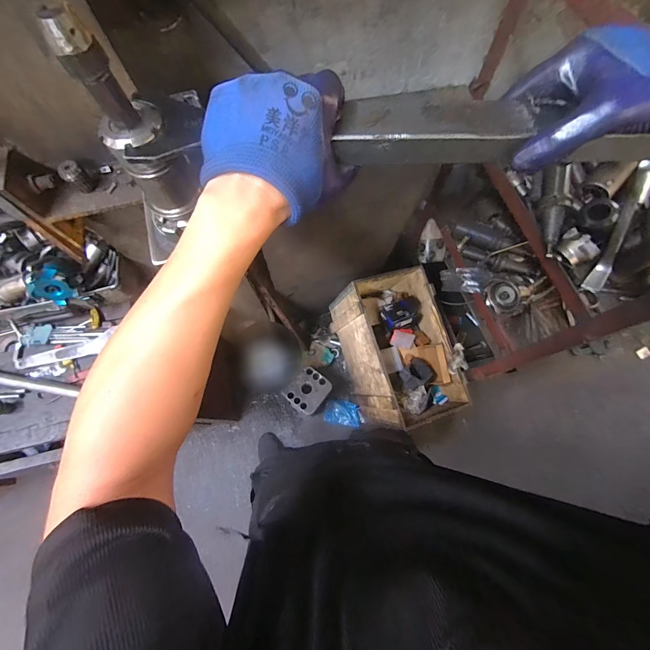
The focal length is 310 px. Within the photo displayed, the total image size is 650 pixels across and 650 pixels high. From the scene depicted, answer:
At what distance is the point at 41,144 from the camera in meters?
0.44

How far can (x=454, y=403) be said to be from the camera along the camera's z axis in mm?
1119

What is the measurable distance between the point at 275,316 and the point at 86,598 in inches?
40.67

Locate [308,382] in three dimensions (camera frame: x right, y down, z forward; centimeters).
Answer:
(-7.0, 23.6, 127.3)

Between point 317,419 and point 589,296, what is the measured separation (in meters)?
1.07

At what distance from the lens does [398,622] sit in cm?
17.5

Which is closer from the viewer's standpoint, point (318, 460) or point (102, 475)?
point (102, 475)

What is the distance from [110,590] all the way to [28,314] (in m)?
0.71

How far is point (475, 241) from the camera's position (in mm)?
910

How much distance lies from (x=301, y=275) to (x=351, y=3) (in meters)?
0.66

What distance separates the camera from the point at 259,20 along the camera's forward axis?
1.953ft

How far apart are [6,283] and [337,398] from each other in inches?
44.29

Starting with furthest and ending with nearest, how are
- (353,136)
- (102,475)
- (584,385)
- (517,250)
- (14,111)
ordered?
1. (584,385)
2. (517,250)
3. (14,111)
4. (353,136)
5. (102,475)

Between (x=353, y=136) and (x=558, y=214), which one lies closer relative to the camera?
(x=353, y=136)

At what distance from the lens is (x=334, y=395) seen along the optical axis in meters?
1.41

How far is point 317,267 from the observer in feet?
3.35

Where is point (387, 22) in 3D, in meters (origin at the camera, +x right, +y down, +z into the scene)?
(0.129, -0.624, 0.640)

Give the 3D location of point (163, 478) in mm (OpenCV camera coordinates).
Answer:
(-131, 124, 251)

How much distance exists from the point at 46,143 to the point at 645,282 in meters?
1.00

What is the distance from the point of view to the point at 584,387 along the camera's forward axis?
4.366 feet

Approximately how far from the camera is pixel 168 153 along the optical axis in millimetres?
236

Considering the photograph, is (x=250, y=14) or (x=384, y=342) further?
(x=384, y=342)

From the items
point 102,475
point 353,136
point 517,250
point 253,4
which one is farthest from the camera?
point 517,250
